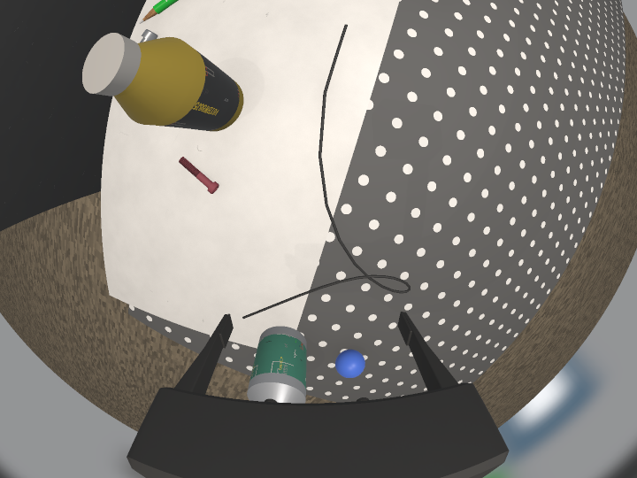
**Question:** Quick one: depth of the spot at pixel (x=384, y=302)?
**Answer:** 28.7 cm

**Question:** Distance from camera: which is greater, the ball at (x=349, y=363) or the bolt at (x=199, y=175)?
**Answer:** the ball

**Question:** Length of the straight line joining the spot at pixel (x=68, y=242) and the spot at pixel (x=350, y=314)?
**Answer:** 212.0 cm

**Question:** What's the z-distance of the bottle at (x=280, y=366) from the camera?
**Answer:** 23.3 cm

